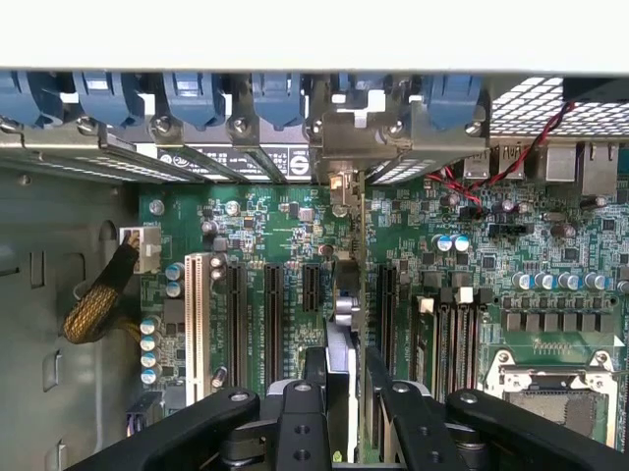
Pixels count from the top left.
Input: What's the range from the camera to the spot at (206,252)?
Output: 21.0 centimetres
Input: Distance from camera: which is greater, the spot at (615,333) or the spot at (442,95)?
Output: the spot at (615,333)
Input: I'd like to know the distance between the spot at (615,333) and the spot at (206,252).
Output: 23.2 centimetres
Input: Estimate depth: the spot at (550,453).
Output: 7.9 centimetres
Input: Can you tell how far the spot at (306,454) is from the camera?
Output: 7.6 centimetres
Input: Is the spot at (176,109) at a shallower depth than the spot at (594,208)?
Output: yep
